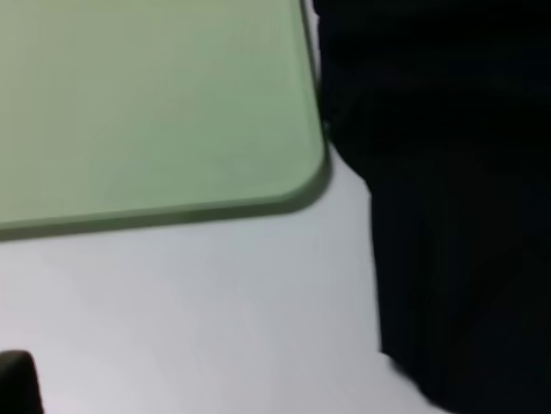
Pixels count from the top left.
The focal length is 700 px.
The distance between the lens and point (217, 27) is 19.2 inches.
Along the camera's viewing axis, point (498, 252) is 15.1 inches out.
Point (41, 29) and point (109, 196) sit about 5.8 inches from each other.
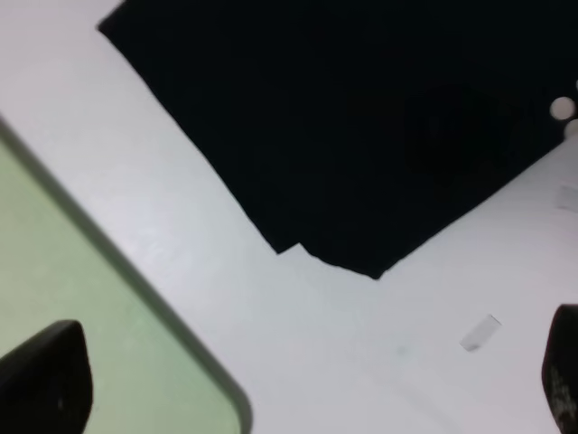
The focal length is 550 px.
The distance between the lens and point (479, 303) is 14.9 inches.
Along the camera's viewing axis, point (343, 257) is 15.0 inches out.
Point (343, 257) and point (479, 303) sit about 3.8 inches from each other.
